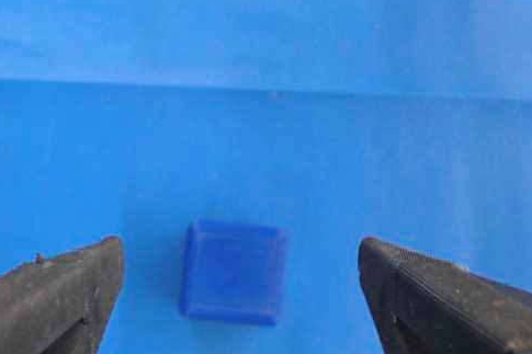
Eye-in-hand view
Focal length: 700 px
How far into the scene is the block, counting from the camera? A rough figure will do.

26 centimeters

Estimate the block's real width, not how big it looks in the image. A rough figure will do.

4 centimeters

